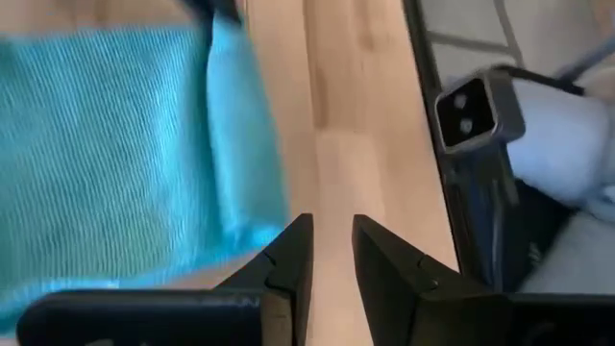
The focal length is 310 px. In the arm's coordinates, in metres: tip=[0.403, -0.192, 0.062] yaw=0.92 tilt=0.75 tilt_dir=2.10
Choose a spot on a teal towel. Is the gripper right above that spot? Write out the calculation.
Teal towel: at (141, 186)
Where the gripper would land: (286, 249)
Error right in the image ≈ -0.076 m
Error up in the image ≈ 0.027 m
Image right, in the arm's axes = (cos(yaw), sin(yaw)) = (cos(0.92), sin(0.92)) = (0.606, 0.796)
Image up, in the arm's axes = (-sin(yaw), cos(yaw)) = (-0.796, 0.606)
Move = error right × image right + error up × image up = -0.076 × (0.606, 0.796) + 0.027 × (-0.796, 0.606) = (-0.068, -0.044) m
New position = tip + move = (0.403, -0.192) + (-0.068, -0.044) = (0.335, -0.236) m
Length of the move = √((-0.068)² + (-0.044)²) = 0.081 m
Lined up (within 0.02 m)? 0.081 ≥ 0.02, so no
